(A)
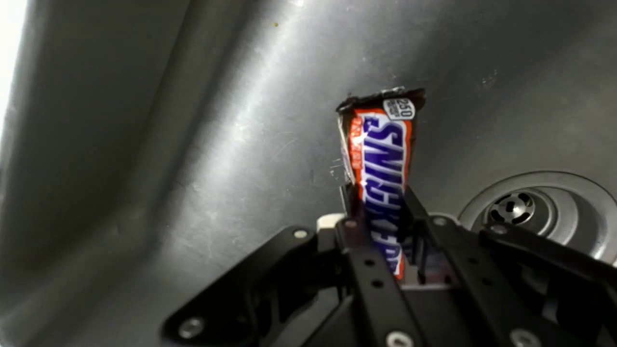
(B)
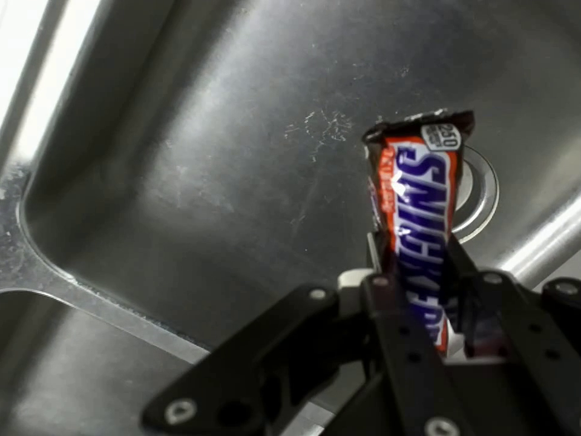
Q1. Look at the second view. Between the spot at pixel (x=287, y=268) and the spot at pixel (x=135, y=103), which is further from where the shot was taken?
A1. spot at pixel (x=287, y=268)

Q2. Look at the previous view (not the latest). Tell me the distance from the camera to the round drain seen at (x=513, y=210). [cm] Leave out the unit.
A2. 27.5

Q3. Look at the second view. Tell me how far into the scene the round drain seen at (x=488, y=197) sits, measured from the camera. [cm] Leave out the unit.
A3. 41.6

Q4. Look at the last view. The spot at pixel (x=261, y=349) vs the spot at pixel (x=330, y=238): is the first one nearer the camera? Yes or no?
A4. Yes.

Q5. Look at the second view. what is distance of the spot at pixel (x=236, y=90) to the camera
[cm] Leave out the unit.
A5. 38.8

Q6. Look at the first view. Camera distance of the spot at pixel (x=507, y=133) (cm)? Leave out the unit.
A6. 23.1

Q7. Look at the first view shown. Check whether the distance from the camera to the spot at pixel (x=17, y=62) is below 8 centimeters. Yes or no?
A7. No.

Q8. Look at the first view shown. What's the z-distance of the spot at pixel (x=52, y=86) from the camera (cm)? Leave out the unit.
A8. 14.3

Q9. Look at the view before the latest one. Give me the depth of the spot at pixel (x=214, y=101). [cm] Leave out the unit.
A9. 24.6

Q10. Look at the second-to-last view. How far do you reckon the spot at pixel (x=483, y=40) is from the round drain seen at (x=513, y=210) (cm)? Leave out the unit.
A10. 13.8

